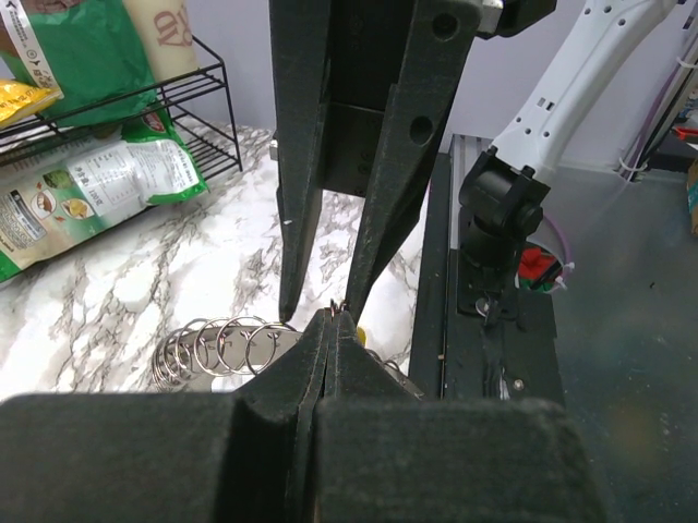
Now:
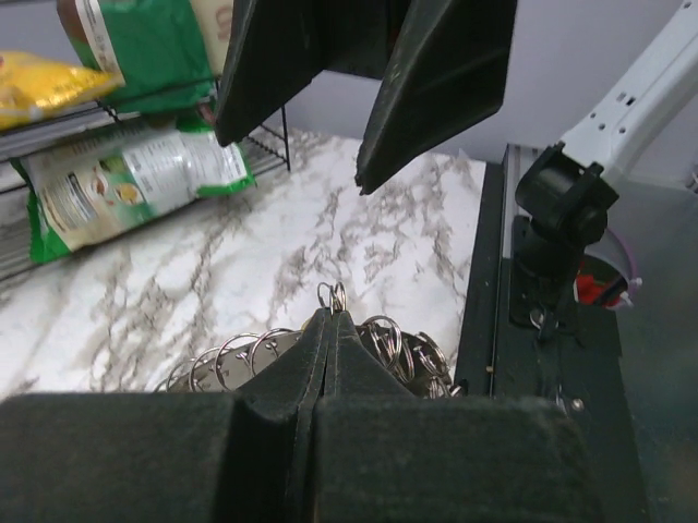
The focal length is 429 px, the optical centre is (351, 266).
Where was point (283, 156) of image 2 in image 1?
[233, 156]
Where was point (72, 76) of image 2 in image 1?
[6, 93]
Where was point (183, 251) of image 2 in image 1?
[140, 261]
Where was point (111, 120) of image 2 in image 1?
[53, 134]
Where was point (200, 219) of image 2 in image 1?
[154, 227]
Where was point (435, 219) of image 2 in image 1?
hidden
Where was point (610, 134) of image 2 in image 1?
[536, 138]
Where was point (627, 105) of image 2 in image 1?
[547, 109]
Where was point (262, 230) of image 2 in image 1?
[218, 234]
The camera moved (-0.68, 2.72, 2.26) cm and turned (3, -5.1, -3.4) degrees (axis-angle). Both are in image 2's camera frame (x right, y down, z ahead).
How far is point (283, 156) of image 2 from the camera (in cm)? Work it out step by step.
Match in image 1: (233, 156)
Lens distortion: small
With the camera's turn undone = (233, 156) rotated by (-3, 5.1, 3.4) degrees = (280, 176)
Shift in y = 176 - 156 = 20 px
Pixels from centre = 176 - 266 = -90 px
Depth = (focal length * move down - pixels from centre * move ahead) / shift = (429 * 2.72 - (-90) * 2.26) / 20 = (1166.88 - (-203.4)) / 20 = 1370.28 / 20 = 68.5 cm
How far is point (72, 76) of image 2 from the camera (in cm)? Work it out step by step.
Match in image 1: (6, 93)
Lens distortion: small
With the camera's turn undone = (6, 93) rotated by (-3, 5.1, 3.4) degrees = (80, 111)
Shift in y = 111 - 76 = 35 px
Pixels from centre = 111 - 266 = -155 px
Depth = (focal length * move down - pixels from centre * move ahead) / shift = (429 * 2.72 - (-155) * 2.26) / 35 = (1166.88 - (-350.3)) / 35 = 1517.18 / 35 = 43.3 cm
